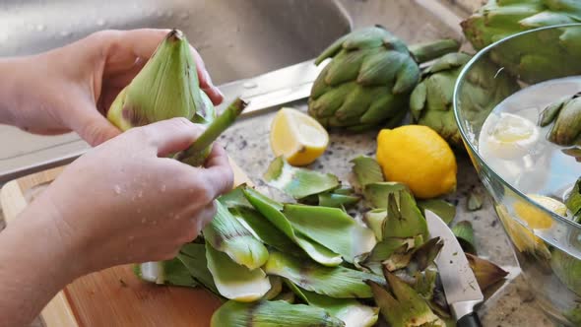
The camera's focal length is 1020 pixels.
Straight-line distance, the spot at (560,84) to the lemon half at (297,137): 253mm.
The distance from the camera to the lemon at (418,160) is 943mm.
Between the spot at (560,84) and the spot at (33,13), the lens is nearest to the spot at (560,84).
